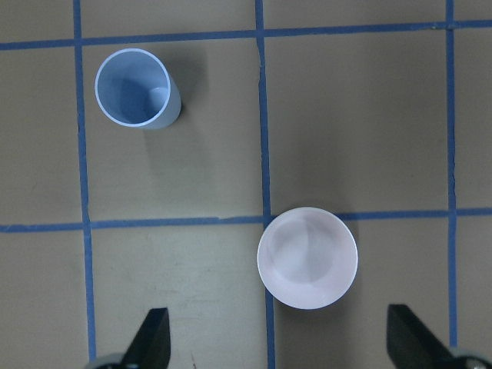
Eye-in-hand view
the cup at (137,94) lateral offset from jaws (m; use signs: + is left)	+0.150
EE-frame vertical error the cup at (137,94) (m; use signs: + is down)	-0.141
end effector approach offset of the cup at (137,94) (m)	0.297
